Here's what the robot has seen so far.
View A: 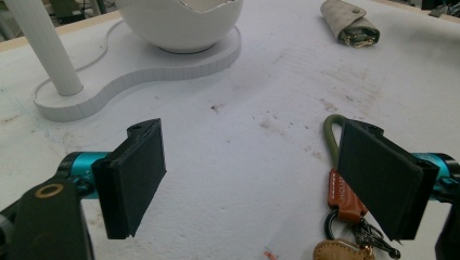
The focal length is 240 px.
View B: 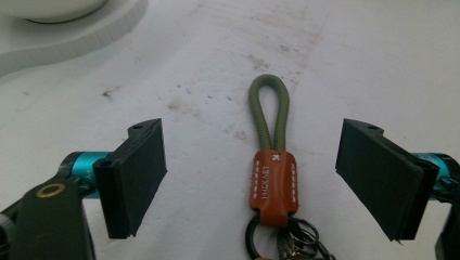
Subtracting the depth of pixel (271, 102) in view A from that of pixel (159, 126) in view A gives -13.9 cm.
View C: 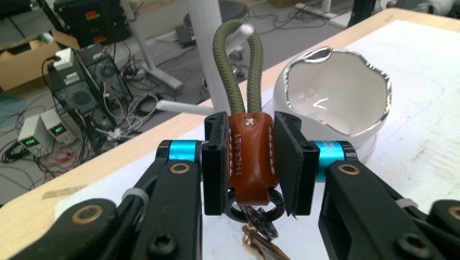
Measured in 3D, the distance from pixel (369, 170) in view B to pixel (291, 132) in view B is 7.1 cm.
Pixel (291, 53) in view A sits 31.2 cm from the camera.
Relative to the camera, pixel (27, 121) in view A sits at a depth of 19.9 cm.
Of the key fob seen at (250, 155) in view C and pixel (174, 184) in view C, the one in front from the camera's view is pixel (174, 184) in view C.
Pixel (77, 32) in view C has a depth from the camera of 208.6 cm.
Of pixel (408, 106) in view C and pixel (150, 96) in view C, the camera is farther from pixel (150, 96) in view C.
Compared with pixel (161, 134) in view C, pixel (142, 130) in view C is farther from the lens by 97.3 cm.
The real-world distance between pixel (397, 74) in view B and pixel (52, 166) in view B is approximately 25.3 cm.
